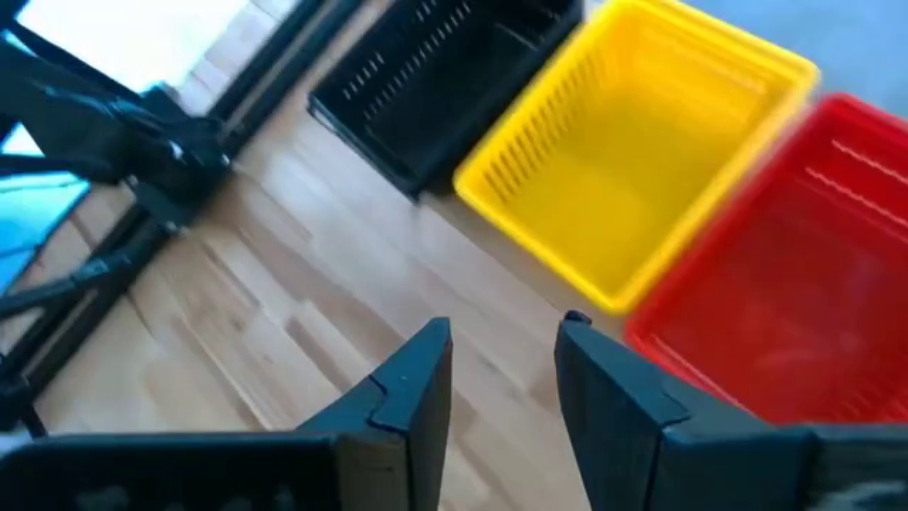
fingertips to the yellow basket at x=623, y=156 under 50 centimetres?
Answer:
Yes.
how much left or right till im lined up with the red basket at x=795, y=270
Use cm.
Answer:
Right by 17.9 centimetres.
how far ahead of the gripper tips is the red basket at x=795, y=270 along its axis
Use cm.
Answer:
14.4 centimetres.
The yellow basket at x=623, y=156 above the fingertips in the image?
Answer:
Yes.
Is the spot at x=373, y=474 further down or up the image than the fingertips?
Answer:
Down.
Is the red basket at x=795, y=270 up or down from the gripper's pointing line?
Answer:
Down.
